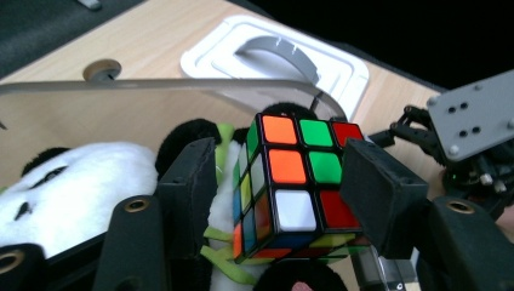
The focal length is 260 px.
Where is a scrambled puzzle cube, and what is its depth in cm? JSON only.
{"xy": [295, 221], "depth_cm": 10.2}
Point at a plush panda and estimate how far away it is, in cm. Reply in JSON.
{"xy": [68, 190], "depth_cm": 13.4}
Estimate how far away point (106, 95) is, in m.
0.17
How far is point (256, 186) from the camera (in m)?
0.12
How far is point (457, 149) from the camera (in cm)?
17.3
